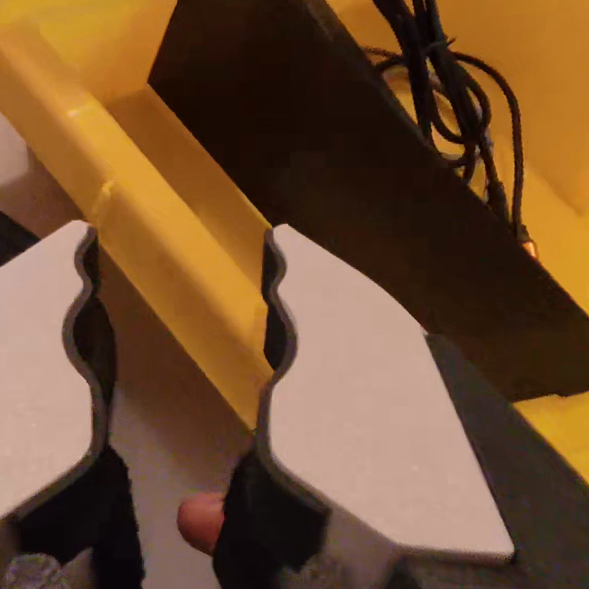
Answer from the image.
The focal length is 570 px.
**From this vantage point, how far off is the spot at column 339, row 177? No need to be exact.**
202 millimeters

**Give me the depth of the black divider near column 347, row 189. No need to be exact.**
204 millimeters

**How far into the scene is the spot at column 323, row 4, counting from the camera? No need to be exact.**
241 millimeters

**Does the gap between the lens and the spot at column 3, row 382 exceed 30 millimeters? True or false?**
True

